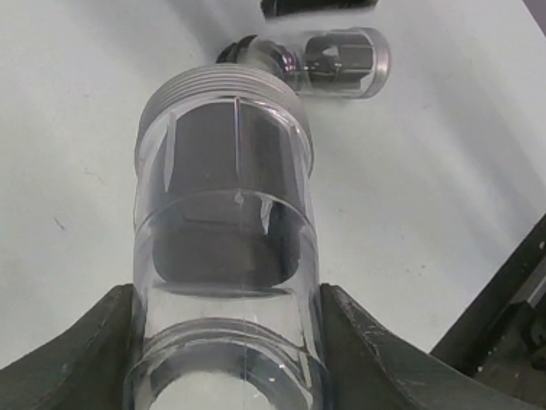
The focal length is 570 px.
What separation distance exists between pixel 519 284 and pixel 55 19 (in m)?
0.466

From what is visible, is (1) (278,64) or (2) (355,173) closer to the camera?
(1) (278,64)

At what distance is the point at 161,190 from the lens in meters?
0.147

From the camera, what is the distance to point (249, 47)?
16.82 inches

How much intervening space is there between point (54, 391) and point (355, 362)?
0.050 m

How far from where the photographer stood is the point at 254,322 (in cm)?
11.8

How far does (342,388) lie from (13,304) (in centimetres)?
25.2

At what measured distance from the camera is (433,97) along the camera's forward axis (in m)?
0.564

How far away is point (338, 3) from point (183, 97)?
0.205 meters

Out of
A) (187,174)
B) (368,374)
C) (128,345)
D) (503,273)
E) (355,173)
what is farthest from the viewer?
(503,273)

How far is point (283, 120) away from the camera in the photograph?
0.168 m

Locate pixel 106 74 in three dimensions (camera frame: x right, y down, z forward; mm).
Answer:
(-113, -88, 381)

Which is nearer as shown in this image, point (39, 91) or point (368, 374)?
point (368, 374)

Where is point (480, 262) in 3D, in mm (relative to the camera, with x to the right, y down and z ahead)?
(189, 54, 526)

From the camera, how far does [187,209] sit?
139mm

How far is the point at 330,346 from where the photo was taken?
0.119m

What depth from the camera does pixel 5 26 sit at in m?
0.353

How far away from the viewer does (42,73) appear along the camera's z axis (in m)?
0.357

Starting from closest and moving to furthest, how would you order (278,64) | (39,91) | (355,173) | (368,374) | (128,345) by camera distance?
(368,374), (128,345), (39,91), (278,64), (355,173)

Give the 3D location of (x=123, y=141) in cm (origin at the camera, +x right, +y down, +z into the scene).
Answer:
(-9.9, -4.2, 37.2)

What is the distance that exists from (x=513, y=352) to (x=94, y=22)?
1.439 feet

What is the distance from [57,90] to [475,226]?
386 mm

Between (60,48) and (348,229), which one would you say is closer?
(60,48)
